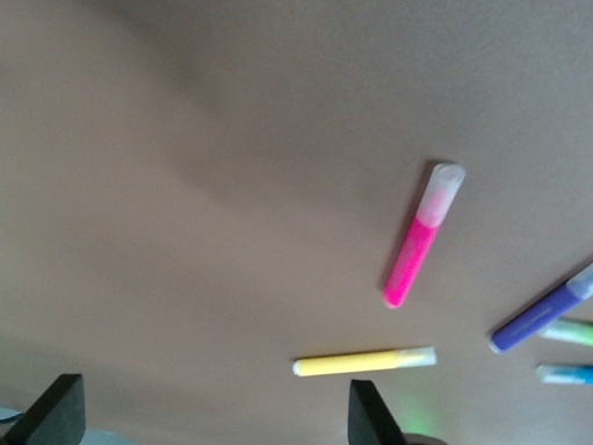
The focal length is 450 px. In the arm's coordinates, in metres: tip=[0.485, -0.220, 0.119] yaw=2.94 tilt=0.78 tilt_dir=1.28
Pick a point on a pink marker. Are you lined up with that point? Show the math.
Pink marker: pixel (416, 242)
Going straight down, the gripper lands at: (244, 174)
Error right in the image ~ 0.102 m
Error up in the image ~ -0.039 m
Image right, in the arm's axes = (cos(yaw), sin(yaw)) = (cos(2.94), sin(2.94)) = (-0.980, 0.200)
Image up, in the arm's axes = (-sin(yaw), cos(yaw)) = (-0.200, -0.980)
Move = error right * image right + error up * image up = 0.102 * (-0.980, 0.200) + (-0.039) * (-0.200, -0.980) = (-0.092, 0.059) m
Target = tip + move = (0.485, -0.220) + (-0.092, 0.059) = (0.393, -0.161) m
Length of the move = sqrt((-0.092)**2 + 0.059**2) = 0.109 m
Lined up (within 0.02 m)? 0.109 >= 0.02, so no
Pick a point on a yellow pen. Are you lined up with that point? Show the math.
Yellow pen: pixel (364, 360)
Going straight down, the gripper lands at: (244, 174)
Error right in the image ~ 0.108 m
Error up in the image ~ -0.225 m
Image right, in the arm's axes = (cos(yaw), sin(yaw)) = (cos(2.94), sin(2.94)) = (-0.980, 0.200)
Image up, in the arm's axes = (-sin(yaw), cos(yaw)) = (-0.200, -0.980)
Move = error right * image right + error up * image up = 0.108 * (-0.980, 0.200) + (-0.225) * (-0.200, -0.980) = (-0.061, 0.242) m
Target = tip + move = (0.485, -0.220) + (-0.061, 0.242) = (0.424, 0.022) m
Length of the move = sqrt((-0.061)**2 + 0.242**2) = 0.250 m
Lined up (within 0.02 m)? 0.250 >= 0.02, so no
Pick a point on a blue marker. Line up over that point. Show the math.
Blue marker: pixel (578, 374)
Going straight down, the gripper lands at: (244, 174)
Error right in the image ~ 0.301 m
Error up in the image ~ -0.227 m
Image right, in the arm's axes = (cos(yaw), sin(yaw)) = (cos(2.94), sin(2.94)) = (-0.980, 0.200)
Image up, in the arm's axes = (-sin(yaw), cos(yaw)) = (-0.200, -0.980)
Move = error right * image right + error up * image up = 0.301 * (-0.980, 0.200) + (-0.227) * (-0.200, -0.980) = (-0.250, 0.283) m
Target = tip + move = (0.485, -0.220) + (-0.250, 0.283) = (0.235, 0.063) m
Length of the move = sqrt((-0.250)**2 + 0.283**2) = 0.378 m
Lined up already (within 0.02 m)? 0.378 >= 0.02, so no
